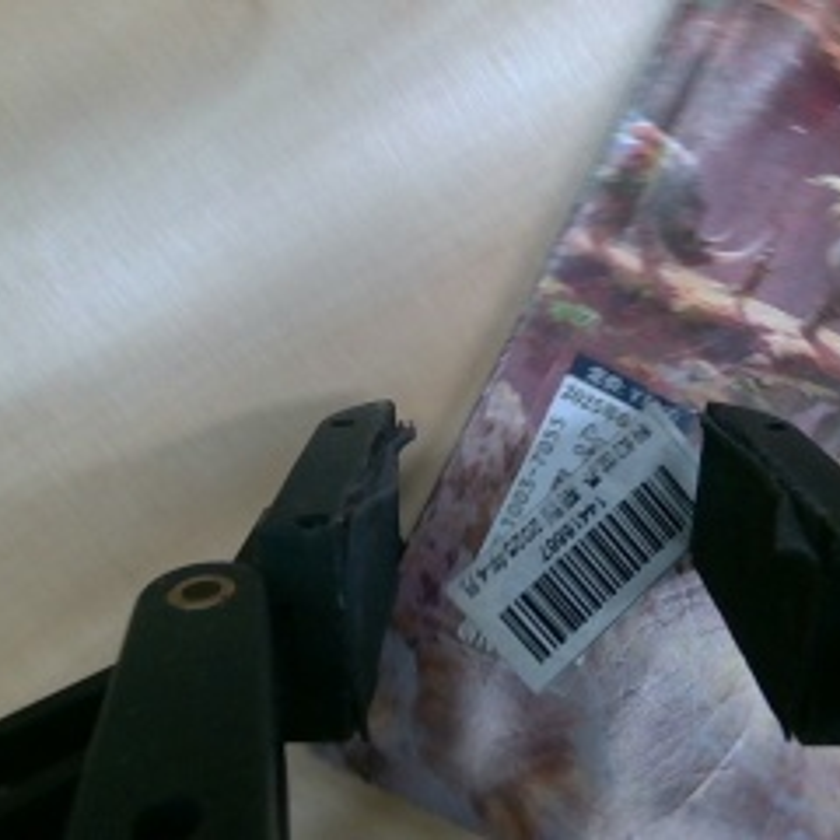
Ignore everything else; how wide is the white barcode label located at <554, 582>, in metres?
0.017 metres
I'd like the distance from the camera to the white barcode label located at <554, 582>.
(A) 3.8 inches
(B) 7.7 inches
(A)
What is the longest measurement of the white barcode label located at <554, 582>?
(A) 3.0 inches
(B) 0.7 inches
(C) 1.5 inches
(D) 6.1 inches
(C)
